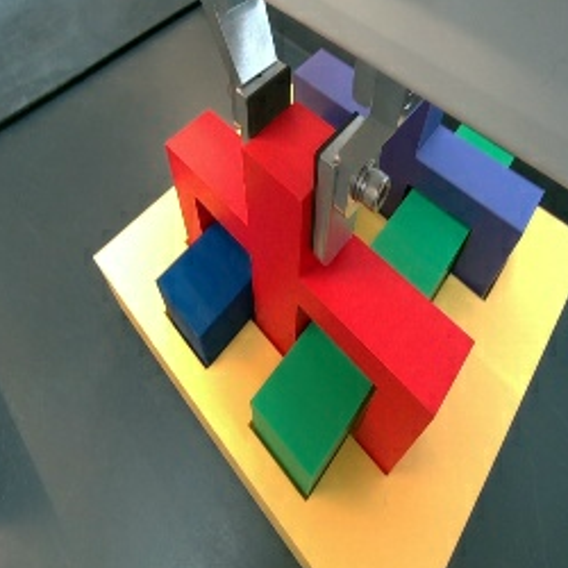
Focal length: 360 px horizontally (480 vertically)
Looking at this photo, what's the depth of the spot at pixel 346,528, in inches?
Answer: 6.4 inches.
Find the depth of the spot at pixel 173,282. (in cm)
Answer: 18.6 centimetres.
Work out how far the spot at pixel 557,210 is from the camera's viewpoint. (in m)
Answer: 0.299 metres.
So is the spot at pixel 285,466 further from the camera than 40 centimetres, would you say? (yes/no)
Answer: No.
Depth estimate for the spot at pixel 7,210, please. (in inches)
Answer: 12.3 inches.
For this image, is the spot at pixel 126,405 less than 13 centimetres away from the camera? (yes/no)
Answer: No.
